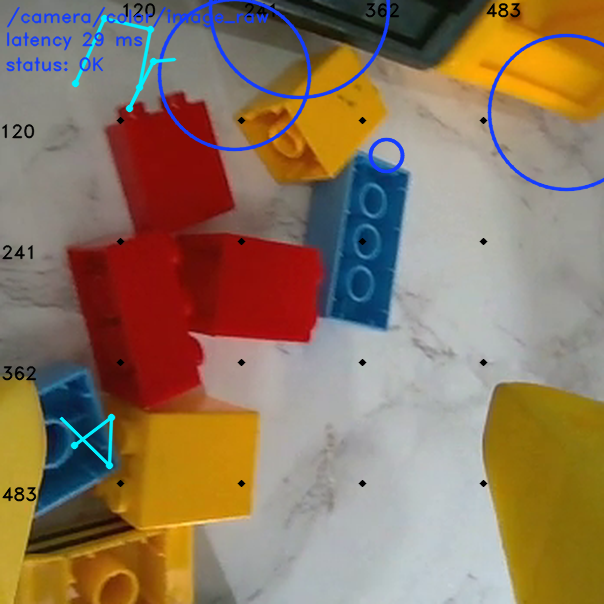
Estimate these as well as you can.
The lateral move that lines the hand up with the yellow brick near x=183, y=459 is 0.9 inches left.
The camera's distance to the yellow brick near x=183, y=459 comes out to 7.7 inches.
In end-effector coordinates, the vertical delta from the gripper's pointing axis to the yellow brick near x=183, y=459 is 3.4 inches down.
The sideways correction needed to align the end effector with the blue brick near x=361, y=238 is 1.4 inches right.
